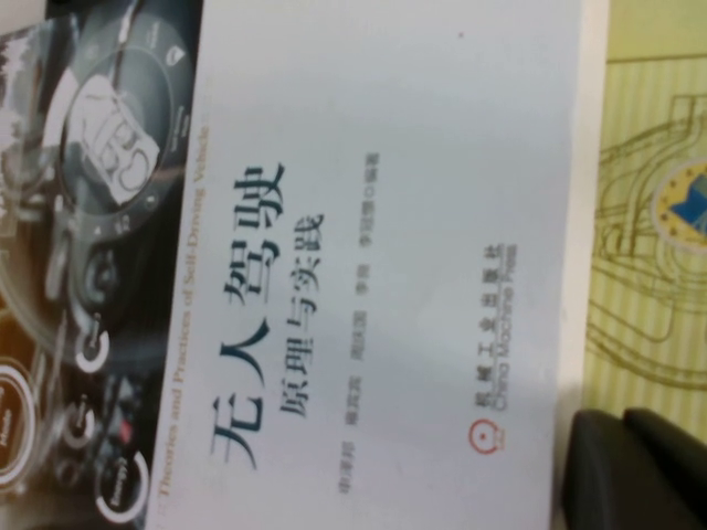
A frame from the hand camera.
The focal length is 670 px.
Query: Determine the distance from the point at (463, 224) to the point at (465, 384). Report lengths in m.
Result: 0.032
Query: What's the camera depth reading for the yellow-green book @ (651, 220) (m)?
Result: 0.132
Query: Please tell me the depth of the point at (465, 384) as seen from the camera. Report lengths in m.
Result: 0.131
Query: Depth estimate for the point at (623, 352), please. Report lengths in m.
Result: 0.131
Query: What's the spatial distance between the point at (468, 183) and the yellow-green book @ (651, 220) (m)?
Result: 0.036
